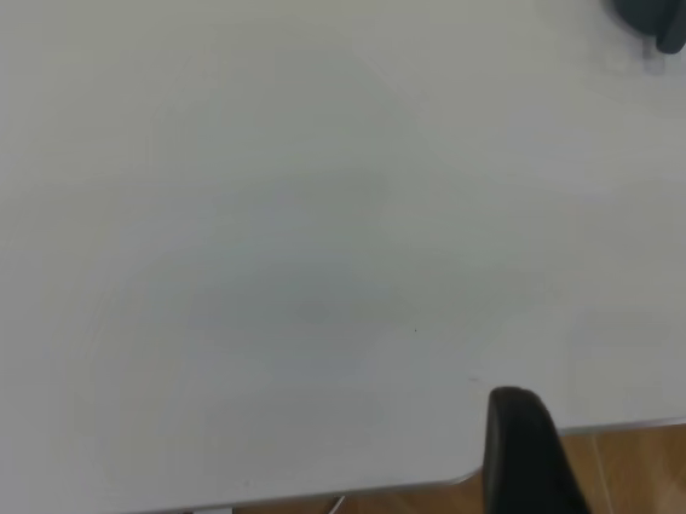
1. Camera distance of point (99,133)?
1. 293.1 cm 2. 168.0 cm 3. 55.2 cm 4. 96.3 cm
3.
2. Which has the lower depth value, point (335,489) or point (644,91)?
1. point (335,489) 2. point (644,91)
1.
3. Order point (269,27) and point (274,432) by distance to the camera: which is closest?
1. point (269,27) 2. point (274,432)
2.
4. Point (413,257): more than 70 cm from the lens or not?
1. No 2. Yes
1.
